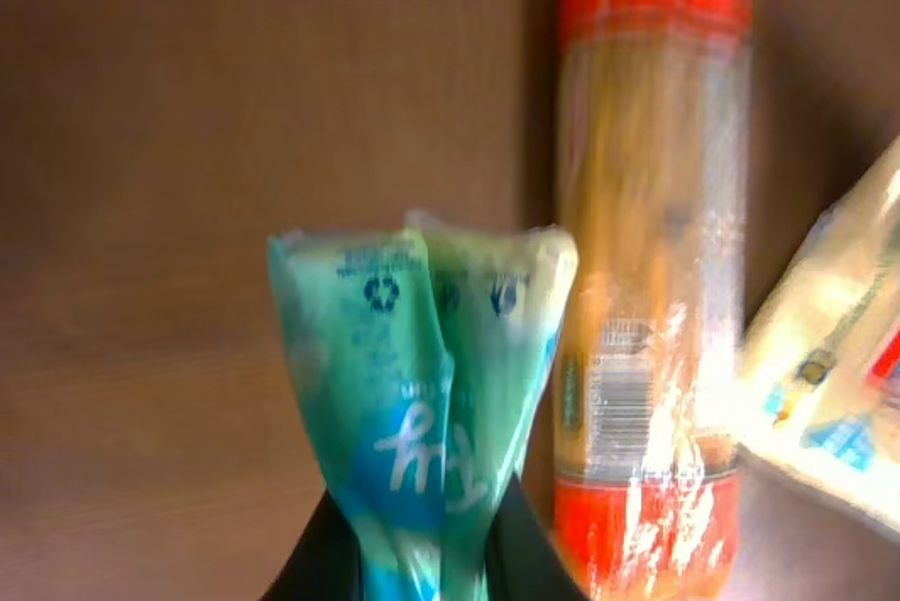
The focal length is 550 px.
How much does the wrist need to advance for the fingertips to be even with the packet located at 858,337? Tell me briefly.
16.8 cm forward.
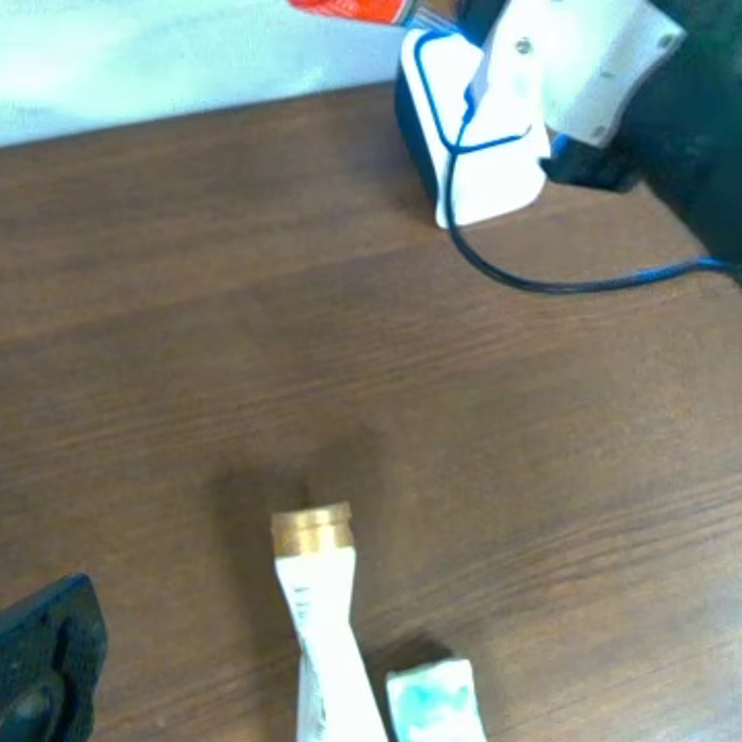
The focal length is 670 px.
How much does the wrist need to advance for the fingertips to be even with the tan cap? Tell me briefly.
23.7 cm forward.
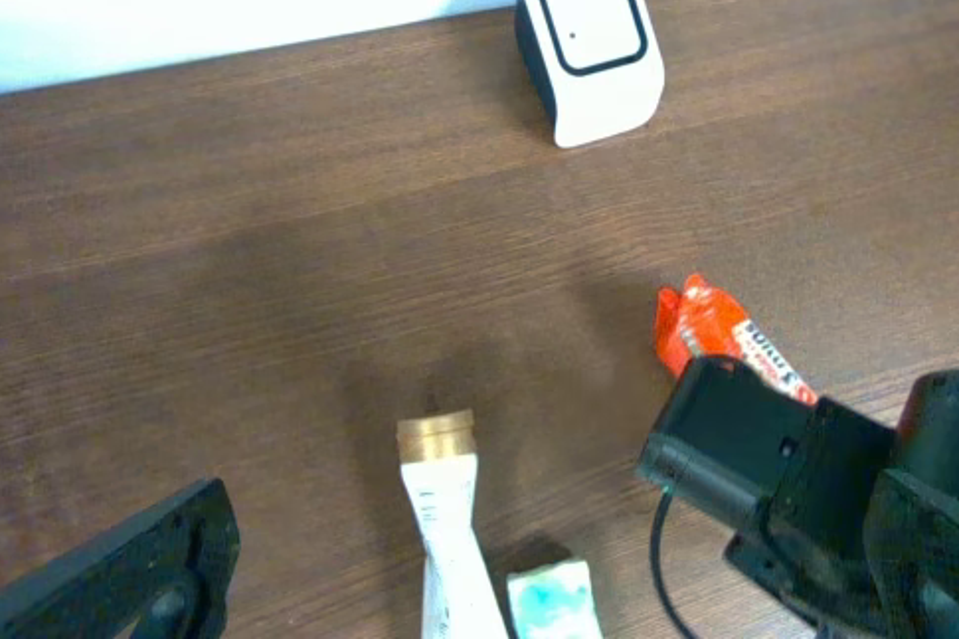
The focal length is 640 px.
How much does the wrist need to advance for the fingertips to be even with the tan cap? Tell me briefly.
23.7 cm forward.
